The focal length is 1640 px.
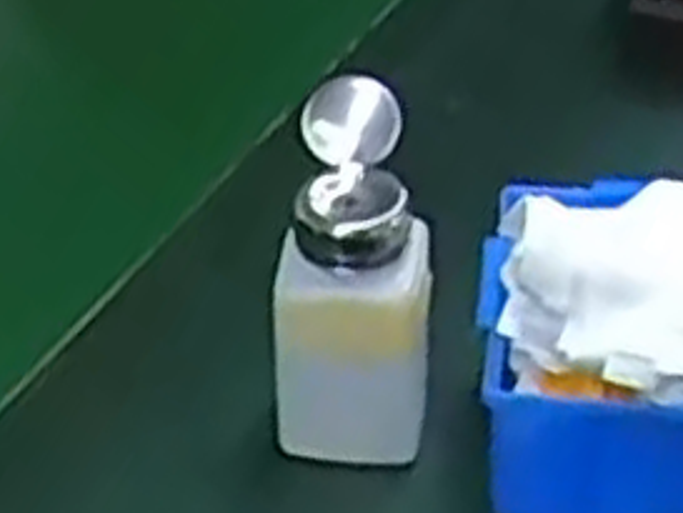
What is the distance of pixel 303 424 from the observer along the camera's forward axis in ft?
1.932

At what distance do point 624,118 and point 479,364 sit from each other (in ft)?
0.754

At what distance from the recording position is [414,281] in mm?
561

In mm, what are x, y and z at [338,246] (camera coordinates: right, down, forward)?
(-1, -3, 546)

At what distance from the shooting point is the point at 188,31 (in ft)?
3.904

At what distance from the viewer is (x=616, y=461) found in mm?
540

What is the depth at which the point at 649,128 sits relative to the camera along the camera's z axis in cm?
75.8

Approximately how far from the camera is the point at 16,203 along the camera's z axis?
2.260 metres

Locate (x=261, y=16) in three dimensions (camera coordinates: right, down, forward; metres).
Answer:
(-0.054, -0.163, 1.115)

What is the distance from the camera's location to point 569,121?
780mm

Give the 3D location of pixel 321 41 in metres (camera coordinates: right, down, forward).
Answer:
(-0.013, -0.144, 1.098)

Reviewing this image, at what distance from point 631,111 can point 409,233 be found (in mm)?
240

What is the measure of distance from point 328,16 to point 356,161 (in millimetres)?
517

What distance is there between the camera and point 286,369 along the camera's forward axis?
22.79 inches

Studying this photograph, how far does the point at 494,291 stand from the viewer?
0.580m
